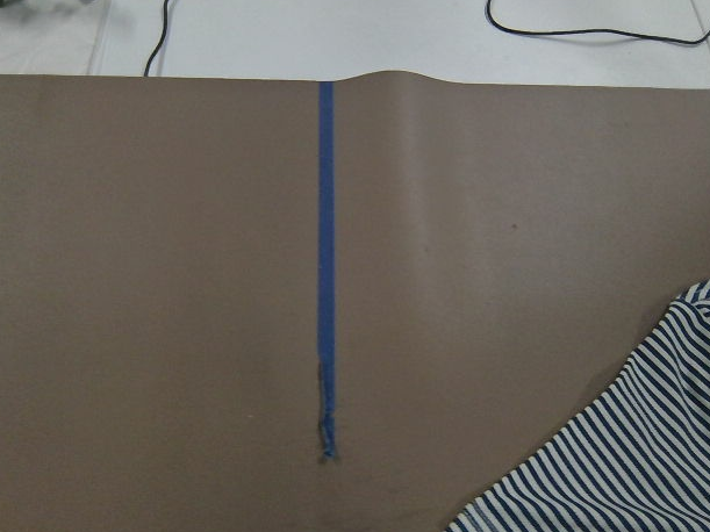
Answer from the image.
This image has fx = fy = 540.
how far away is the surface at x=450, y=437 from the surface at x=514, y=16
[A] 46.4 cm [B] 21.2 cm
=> [A]
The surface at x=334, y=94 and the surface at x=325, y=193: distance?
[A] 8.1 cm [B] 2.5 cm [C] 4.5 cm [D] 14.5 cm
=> [A]
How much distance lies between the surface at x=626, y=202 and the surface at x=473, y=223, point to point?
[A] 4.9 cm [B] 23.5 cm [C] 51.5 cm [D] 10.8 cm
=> [D]
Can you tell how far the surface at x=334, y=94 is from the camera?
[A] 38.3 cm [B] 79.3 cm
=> [A]
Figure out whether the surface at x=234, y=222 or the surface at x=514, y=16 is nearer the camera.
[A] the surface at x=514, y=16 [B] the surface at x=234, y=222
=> [B]
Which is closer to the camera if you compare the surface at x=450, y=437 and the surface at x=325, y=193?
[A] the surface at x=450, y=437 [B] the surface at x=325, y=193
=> [A]
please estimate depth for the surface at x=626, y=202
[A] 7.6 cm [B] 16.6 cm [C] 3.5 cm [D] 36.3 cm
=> [D]
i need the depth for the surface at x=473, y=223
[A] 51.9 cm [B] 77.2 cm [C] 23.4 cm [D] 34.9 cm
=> [D]
